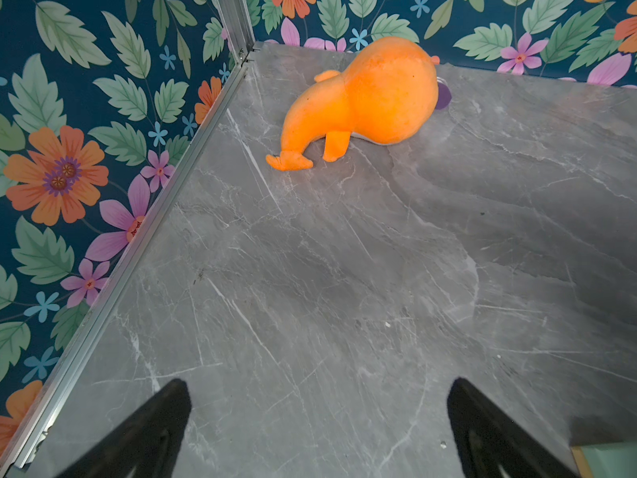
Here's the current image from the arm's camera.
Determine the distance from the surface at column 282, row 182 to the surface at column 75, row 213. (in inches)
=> Straight line: 9.5 in.
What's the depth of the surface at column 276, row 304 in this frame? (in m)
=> I'd say 0.294 m.
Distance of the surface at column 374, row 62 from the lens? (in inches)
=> Close to 11.8 in.
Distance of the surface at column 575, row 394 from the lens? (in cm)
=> I'd say 23.8 cm.
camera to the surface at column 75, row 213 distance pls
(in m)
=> Estimated at 0.318 m.
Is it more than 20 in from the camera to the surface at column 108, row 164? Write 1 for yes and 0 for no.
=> 0
